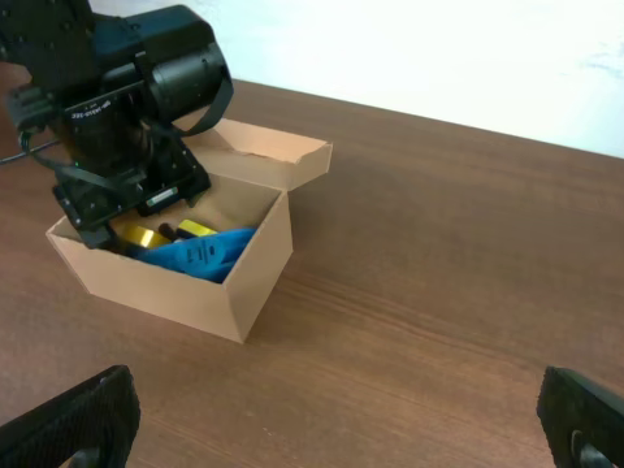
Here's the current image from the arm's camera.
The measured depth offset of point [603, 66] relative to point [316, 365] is 0.138 meters.
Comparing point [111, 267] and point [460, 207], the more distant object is point [460, 207].
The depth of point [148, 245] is 0.480 meters.
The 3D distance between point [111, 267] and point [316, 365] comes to 0.222 meters.
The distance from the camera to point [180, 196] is 0.402 meters.
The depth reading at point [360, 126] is 0.703 meters.
